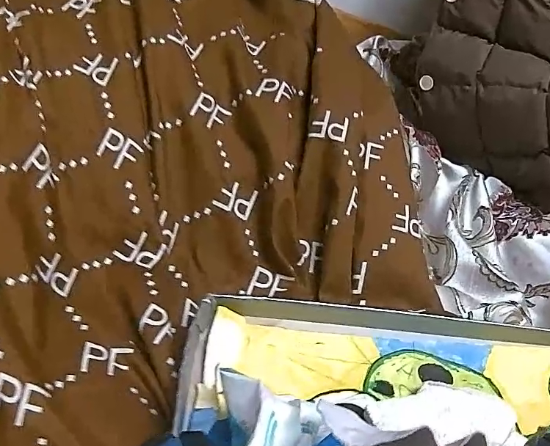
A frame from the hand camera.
Which is nearer to the camera, would you say: the spot at (22, 280) or the spot at (251, 16)? spot at (22, 280)
please estimate depth for the spot at (107, 355)
Answer in m. 0.329
Give the range difference of the spot at (244, 199) relative to the spot at (356, 405). Answer in m. 0.110
distance from camera to the spot at (64, 89) in m? 0.397
If you stretched a string from the spot at (244, 199) straight to the spot at (356, 405), how long would it be in m? 0.188
I want to know how far the spot at (330, 247) is from the camera. Answer in m. 0.441
